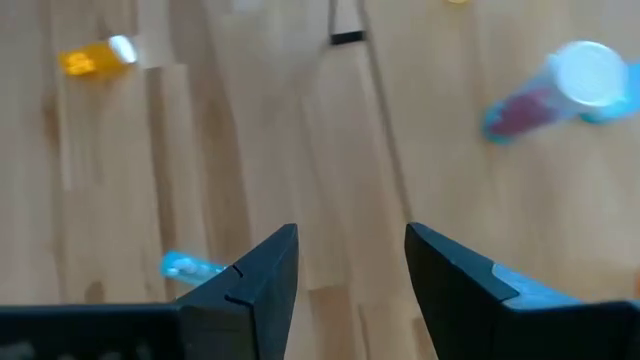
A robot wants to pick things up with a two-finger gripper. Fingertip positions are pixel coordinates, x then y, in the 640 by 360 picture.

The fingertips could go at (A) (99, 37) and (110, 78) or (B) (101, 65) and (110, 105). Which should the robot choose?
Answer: A

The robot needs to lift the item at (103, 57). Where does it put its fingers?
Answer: [[62, 76], [137, 42]]

